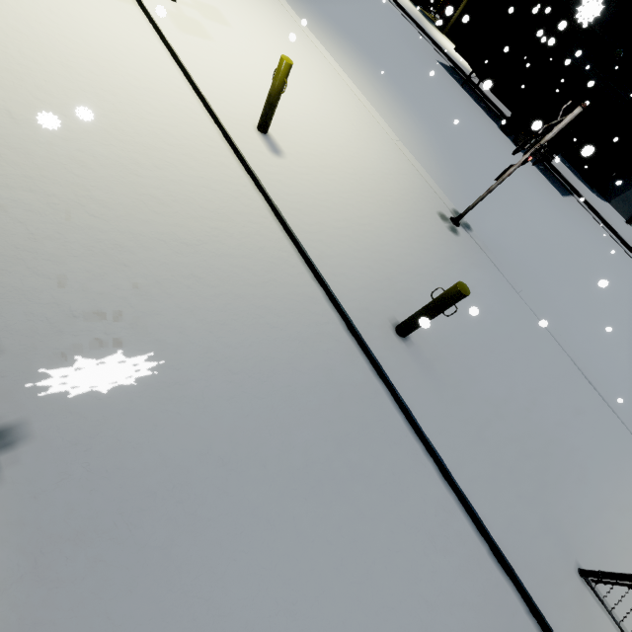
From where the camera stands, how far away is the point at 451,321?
5434 mm

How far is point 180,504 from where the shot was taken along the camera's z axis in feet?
8.45

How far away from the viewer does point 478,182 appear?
35.8 ft

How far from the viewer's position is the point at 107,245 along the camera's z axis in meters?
3.38

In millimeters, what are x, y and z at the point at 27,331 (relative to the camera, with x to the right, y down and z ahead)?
(-2449, 130, 2680)

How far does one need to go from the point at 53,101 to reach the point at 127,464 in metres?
4.56

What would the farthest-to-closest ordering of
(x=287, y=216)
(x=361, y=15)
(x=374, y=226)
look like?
(x=361, y=15)
(x=374, y=226)
(x=287, y=216)

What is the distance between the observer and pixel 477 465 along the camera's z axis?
4070 mm

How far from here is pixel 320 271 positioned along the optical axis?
14.8 feet

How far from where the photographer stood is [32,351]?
2.62 meters

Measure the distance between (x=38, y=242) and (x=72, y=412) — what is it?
1742 millimetres

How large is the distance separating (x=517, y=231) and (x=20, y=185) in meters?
12.0

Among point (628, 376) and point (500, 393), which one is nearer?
point (500, 393)

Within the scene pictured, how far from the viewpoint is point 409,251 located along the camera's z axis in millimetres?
5953

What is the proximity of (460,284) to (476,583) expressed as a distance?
10.8 feet

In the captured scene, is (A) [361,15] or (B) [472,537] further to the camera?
(A) [361,15]

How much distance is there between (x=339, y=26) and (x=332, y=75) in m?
6.26

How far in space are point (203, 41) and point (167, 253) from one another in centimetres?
541

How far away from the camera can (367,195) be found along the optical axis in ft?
20.6

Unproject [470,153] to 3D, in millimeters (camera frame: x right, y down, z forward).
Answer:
(5991, -6297, 12250)

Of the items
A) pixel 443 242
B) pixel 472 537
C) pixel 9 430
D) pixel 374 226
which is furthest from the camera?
pixel 443 242

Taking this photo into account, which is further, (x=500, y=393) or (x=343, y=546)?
(x=500, y=393)

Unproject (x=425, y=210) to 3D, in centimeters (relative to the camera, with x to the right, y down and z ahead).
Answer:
(247, -238, 715)
